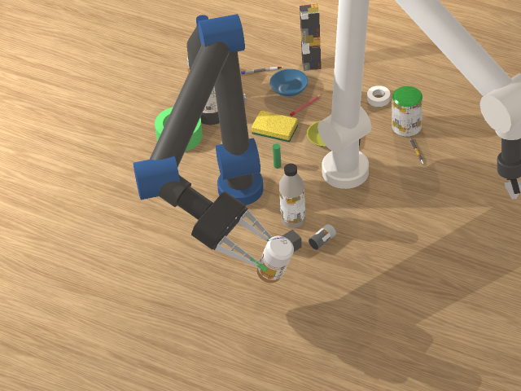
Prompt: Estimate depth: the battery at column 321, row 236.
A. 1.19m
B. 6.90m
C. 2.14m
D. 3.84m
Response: D

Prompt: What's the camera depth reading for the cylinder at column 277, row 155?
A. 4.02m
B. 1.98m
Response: A

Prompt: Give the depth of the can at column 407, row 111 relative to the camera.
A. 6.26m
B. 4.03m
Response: B

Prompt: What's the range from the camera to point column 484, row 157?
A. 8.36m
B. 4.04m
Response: B

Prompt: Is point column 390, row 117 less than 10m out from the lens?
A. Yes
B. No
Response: A

